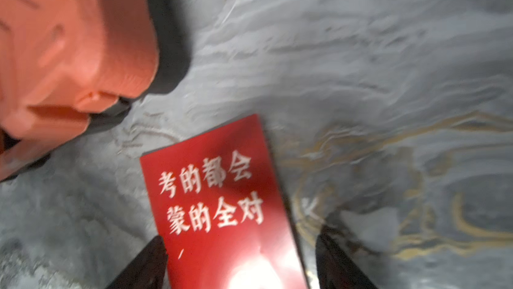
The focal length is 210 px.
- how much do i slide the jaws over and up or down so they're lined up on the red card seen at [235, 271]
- 4 millimetres to the left, 30 millimetres down
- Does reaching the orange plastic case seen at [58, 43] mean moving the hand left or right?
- left
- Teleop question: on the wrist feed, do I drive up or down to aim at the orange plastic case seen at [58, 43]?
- up
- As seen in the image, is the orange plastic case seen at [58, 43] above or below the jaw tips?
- above
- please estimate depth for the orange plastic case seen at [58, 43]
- about 79 millimetres
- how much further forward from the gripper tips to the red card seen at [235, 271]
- about 9 millimetres
